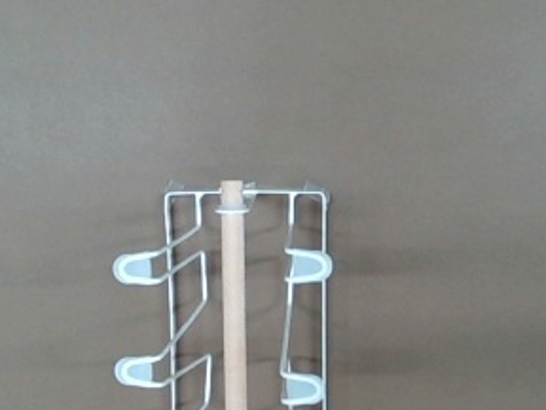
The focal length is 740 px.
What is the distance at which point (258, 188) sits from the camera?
615mm

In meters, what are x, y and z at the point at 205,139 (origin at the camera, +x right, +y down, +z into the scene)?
(-0.056, -0.053, 0.613)

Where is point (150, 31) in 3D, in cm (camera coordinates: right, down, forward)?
(-10.0, -14.1, 60.8)

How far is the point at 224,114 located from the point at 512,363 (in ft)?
1.056

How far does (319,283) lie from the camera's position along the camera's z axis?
2.022ft

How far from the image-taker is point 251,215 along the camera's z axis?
2.015 ft

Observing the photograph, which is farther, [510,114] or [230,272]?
[510,114]

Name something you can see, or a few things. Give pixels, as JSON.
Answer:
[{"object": "cup holder", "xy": [226, 380]}]

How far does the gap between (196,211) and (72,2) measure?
0.197m

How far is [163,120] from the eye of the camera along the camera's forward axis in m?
0.612

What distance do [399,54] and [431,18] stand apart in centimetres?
3.8

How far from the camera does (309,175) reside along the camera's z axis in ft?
2.012

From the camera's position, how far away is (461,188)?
61.2 centimetres

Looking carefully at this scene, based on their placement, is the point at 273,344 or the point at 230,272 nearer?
the point at 230,272

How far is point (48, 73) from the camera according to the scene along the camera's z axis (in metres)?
0.611

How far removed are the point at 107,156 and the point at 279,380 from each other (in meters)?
0.239

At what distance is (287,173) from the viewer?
0.613 m

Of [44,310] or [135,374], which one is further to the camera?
[44,310]
